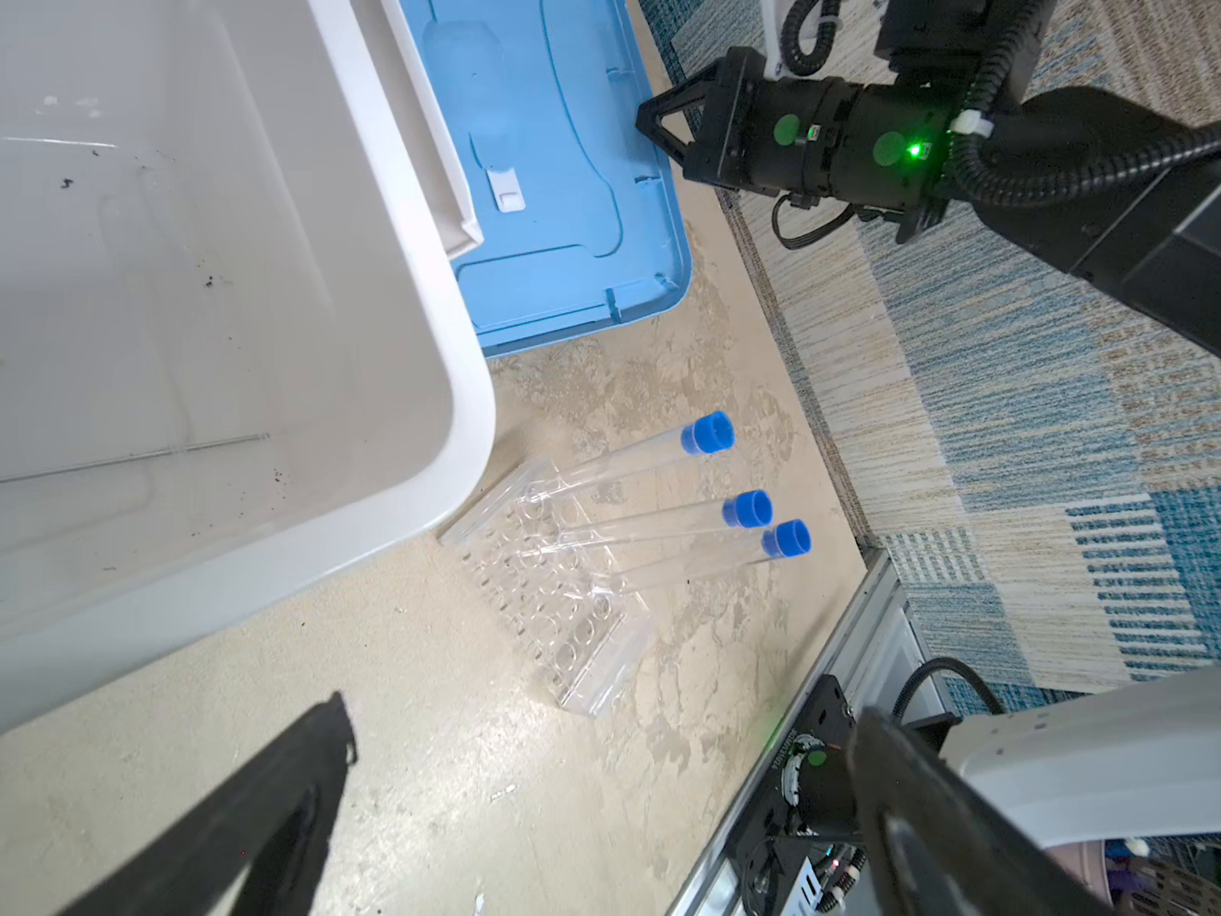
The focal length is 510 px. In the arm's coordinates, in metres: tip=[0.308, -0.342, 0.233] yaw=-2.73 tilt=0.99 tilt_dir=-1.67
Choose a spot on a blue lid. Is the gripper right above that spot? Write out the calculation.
Blue lid: at (744, 510)
Where the gripper would land: (333, 679)
Offset right in the image ~ 0.127 m
Offset up in the image ~ 0.068 m
Image right, in the arm's axes = (cos(yaw), sin(yaw)) = (cos(-2.73), sin(-2.73)) = (-0.916, -0.400)
Image up, in the arm's axes = (-sin(yaw), cos(yaw)) = (0.400, -0.916)
Move = offset right * image right + offset up * image up = 0.127 * (-0.916, -0.400) + 0.068 * (0.400, -0.916) = (-0.089, -0.113) m
Goal = tip + move = (0.308, -0.342) + (-0.089, -0.113) = (0.219, -0.455) m
Distance to move = sqrt((-0.089)**2 + (-0.113)**2) = 0.144 m
Lined up (within 0.02 m)? 0.144 >= 0.02, so no
